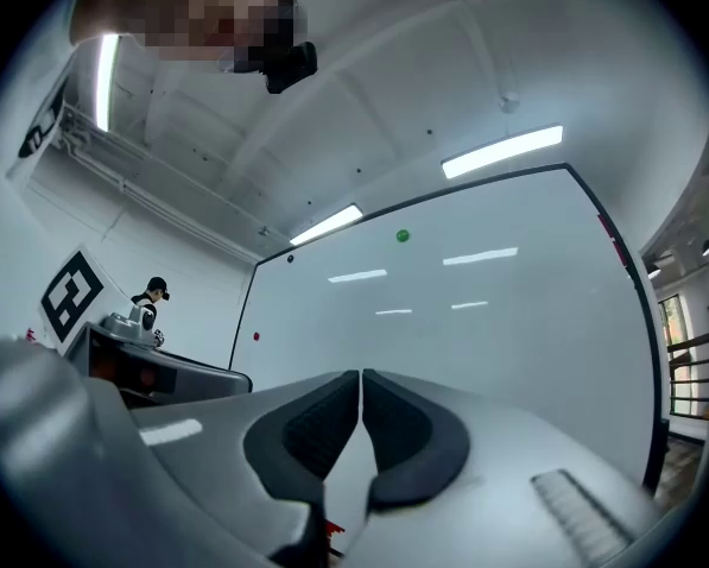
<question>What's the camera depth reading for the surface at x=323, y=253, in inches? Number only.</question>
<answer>21.5</answer>
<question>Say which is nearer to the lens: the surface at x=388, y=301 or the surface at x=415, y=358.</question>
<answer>surface at x=415, y=358</answer>
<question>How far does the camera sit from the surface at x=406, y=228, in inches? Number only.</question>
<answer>16.1</answer>
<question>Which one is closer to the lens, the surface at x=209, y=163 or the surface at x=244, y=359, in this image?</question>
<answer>surface at x=244, y=359</answer>
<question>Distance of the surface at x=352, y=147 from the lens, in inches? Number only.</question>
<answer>77.3</answer>
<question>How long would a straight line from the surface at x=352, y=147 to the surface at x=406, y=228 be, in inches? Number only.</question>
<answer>88.3</answer>
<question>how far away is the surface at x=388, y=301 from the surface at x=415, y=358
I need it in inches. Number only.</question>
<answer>4.9</answer>
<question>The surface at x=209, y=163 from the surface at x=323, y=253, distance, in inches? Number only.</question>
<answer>120.9</answer>
